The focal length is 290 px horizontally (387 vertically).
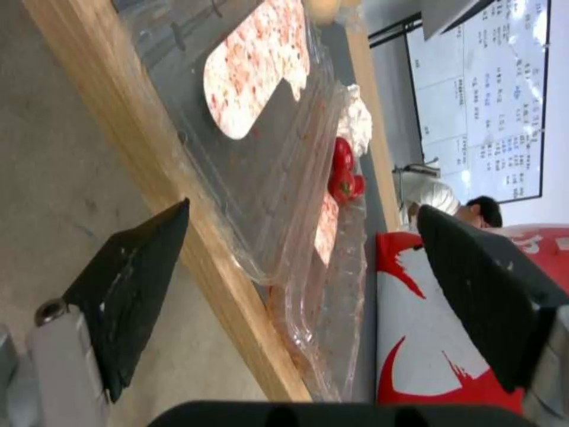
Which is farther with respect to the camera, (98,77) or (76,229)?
(76,229)

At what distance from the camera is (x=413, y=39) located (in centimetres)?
254.3

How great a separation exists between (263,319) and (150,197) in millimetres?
86

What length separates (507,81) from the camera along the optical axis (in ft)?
7.867

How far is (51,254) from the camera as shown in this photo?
2.176ft

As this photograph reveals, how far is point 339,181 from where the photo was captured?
0.270 metres

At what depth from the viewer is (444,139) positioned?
2.868 meters

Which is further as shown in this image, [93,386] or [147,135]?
[147,135]

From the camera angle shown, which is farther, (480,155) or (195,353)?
(480,155)

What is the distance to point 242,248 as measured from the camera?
0.161 meters

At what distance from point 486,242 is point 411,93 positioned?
3158 millimetres

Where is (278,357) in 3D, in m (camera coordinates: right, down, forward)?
(-0.003, 0.070, 0.188)

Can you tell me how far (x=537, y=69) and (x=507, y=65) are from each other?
8.31 inches

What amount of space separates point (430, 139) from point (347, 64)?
9.444 feet

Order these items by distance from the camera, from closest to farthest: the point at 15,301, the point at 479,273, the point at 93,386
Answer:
the point at 93,386 < the point at 479,273 < the point at 15,301

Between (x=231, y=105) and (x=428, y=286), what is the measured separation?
342mm

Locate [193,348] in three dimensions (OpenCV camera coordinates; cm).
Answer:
(-32.3, 36.0, 102.5)

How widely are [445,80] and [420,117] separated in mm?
319

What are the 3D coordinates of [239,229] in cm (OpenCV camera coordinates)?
(-2.5, 0.6, 16.1)

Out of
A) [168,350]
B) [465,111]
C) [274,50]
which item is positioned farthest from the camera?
[465,111]

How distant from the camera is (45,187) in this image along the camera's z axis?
2.181 feet

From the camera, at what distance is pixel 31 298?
0.625 metres

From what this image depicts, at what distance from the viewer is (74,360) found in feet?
0.204
